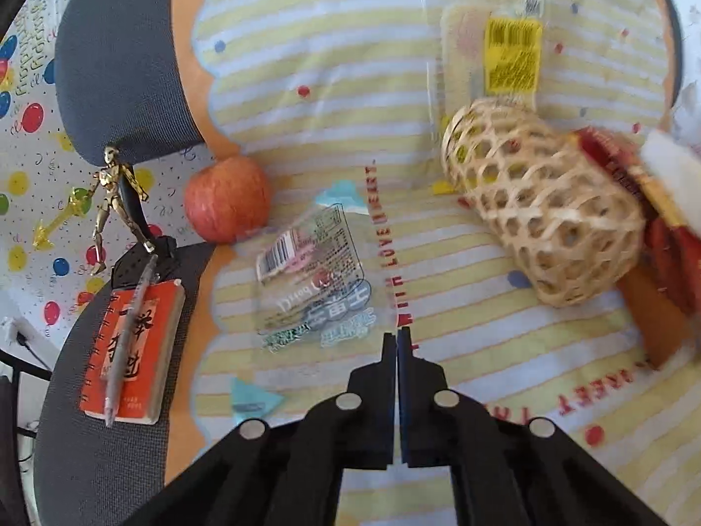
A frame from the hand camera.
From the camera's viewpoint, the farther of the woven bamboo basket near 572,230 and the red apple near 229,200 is the red apple.
